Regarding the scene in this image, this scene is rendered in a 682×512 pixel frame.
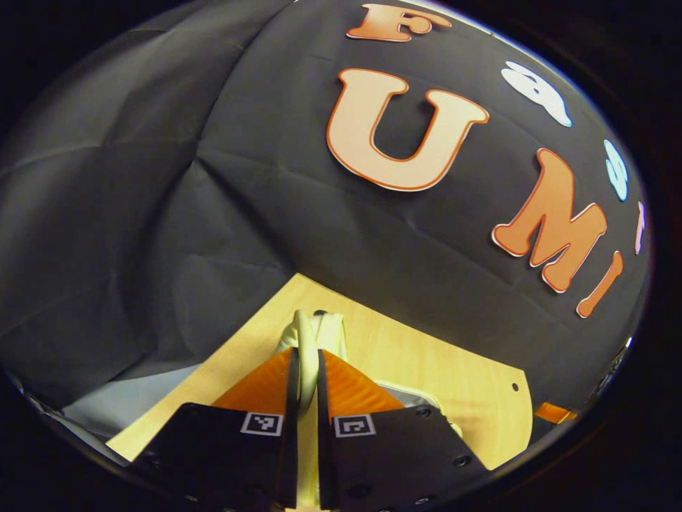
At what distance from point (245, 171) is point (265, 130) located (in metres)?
0.14

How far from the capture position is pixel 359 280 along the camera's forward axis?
651 millimetres

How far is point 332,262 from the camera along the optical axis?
635 millimetres

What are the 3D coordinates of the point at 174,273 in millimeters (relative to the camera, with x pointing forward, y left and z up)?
(597, 541, -64)

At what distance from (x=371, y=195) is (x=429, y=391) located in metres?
0.61

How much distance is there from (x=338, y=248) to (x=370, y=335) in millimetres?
295

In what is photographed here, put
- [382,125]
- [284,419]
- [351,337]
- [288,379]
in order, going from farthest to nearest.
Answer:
[351,337] → [382,125] → [288,379] → [284,419]

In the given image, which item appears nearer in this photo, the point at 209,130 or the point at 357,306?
the point at 209,130

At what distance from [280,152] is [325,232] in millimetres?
260

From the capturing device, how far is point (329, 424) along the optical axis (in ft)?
0.21

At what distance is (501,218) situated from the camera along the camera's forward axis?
46.0cm

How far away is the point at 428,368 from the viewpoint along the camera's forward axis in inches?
22.93

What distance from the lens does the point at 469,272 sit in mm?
554

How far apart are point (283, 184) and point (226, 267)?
349mm

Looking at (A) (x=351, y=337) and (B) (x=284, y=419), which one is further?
(A) (x=351, y=337)

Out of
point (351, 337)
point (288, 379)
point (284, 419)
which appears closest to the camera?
point (284, 419)

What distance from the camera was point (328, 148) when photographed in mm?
474

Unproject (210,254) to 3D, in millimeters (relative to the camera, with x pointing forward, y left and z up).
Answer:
(625, 404, 5)

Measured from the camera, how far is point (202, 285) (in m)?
0.64

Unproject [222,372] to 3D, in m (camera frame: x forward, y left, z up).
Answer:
(0.332, 0.215, -0.251)

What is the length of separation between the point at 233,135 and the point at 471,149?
1.927 feet

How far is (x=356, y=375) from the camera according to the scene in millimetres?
103

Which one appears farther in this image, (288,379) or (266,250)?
(266,250)
